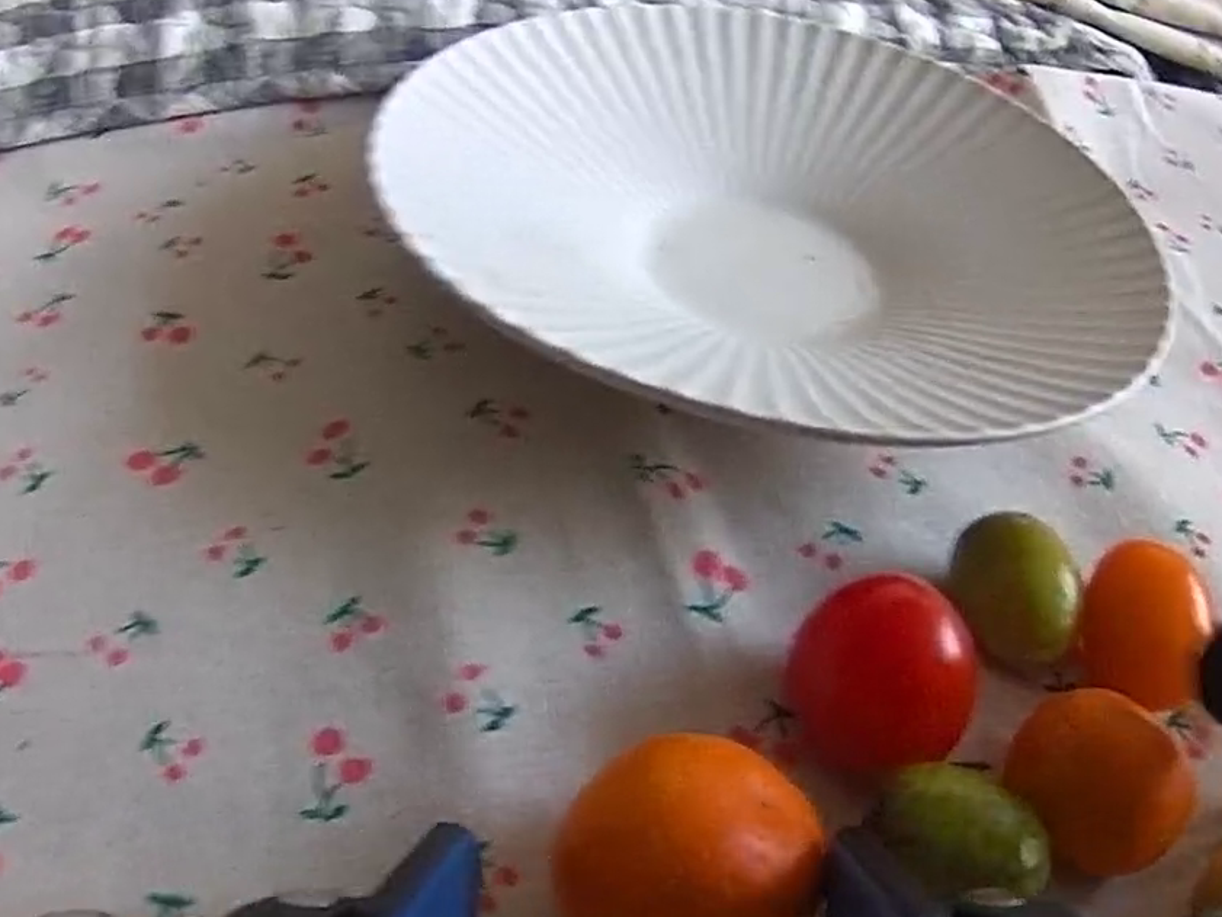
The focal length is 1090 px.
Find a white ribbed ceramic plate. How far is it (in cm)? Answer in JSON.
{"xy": [554, 198], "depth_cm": 28.2}
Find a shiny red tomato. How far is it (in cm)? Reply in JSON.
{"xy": [881, 670], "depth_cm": 18.7}
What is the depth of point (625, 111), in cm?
30.8
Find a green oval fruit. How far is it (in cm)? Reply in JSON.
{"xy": [1014, 587], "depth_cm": 21.3}
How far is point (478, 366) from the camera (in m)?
0.256
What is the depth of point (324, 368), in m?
0.253
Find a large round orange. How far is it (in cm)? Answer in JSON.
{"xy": [688, 863], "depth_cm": 14.0}
